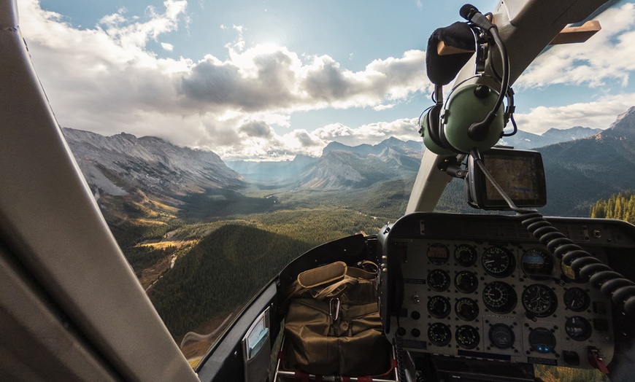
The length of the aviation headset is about 0.22 m.
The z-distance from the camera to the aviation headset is 0.46 m.
